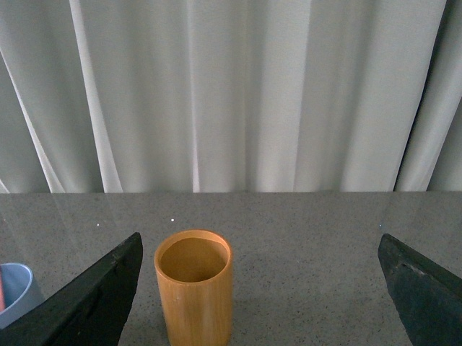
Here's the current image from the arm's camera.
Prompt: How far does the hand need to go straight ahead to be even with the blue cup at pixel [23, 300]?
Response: The blue cup at pixel [23, 300]: 11.0 cm.

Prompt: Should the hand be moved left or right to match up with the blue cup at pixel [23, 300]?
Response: I'm going with left.

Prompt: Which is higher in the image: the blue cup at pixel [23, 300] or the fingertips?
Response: In the image, the fingertips appear higher than the blue cup at pixel [23, 300].

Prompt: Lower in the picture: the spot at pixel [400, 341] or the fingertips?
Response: In the picture, the spot at pixel [400, 341] appears lower than the fingertips.

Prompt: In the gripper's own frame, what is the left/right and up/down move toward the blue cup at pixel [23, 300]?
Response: Shift 21.9 cm to the left and 18.4 cm down.

